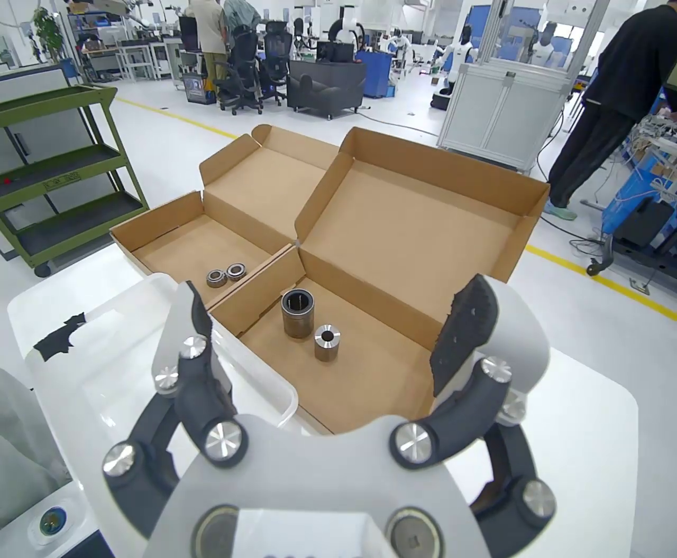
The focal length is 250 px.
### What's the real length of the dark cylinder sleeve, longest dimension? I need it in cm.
8.2cm

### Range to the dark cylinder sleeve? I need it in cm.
36.9cm

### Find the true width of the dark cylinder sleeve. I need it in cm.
4.7cm

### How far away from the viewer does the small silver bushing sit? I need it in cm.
35.8cm

